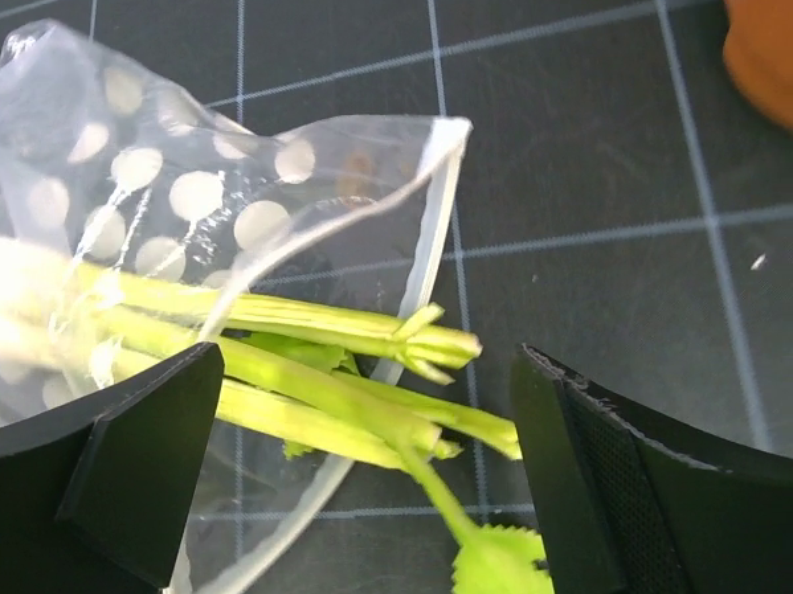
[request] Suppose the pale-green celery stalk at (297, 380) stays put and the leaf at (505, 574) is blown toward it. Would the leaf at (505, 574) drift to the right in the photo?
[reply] No.
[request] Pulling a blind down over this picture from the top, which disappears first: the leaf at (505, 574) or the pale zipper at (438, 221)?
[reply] The pale zipper.
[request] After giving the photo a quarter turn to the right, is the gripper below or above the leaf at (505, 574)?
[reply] Above.
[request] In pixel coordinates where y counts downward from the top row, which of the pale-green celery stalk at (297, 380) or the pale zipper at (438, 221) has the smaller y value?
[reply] The pale zipper.
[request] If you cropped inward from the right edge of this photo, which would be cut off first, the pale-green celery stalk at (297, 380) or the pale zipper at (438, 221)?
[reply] The pale zipper.
